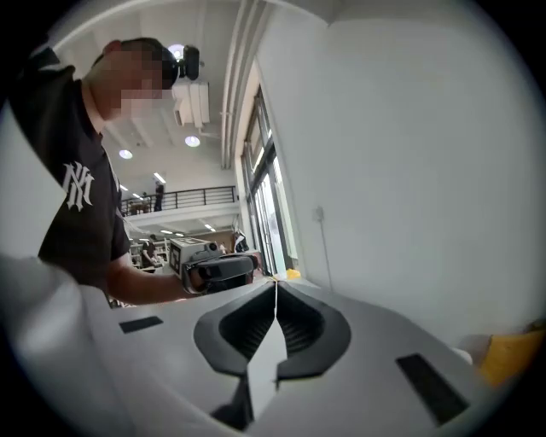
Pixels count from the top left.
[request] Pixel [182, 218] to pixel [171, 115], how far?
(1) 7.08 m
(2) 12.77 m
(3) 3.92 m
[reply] 3
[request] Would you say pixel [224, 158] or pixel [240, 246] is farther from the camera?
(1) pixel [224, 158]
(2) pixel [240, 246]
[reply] 1
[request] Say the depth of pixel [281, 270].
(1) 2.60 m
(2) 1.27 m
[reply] 1
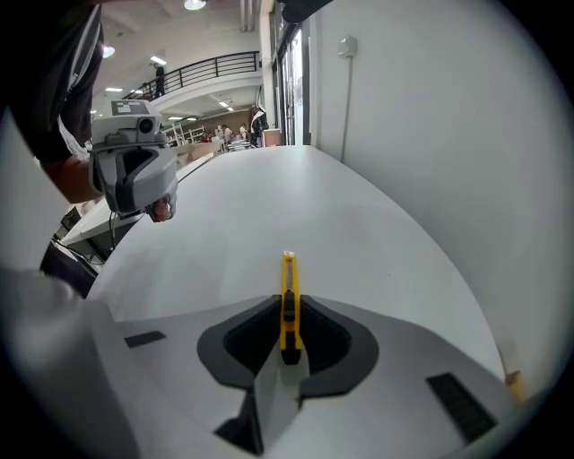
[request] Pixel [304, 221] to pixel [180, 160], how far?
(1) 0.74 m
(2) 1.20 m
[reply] 1
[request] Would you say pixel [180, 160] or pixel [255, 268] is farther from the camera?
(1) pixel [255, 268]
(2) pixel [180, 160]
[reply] 2
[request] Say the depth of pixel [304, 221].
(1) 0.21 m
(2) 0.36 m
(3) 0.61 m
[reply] 1
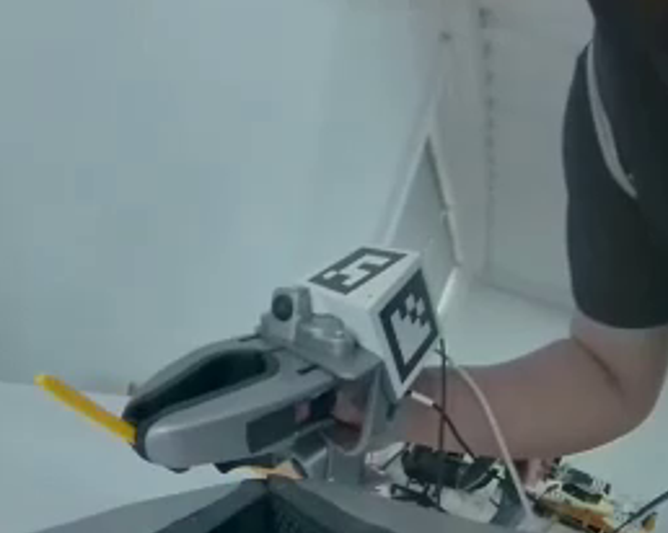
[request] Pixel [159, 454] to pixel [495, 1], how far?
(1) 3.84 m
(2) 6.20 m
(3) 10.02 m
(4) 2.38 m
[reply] 4
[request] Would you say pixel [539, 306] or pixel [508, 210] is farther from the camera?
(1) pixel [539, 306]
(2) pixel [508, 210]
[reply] 1
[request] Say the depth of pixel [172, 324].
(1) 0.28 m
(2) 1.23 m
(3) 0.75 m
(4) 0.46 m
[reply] 3
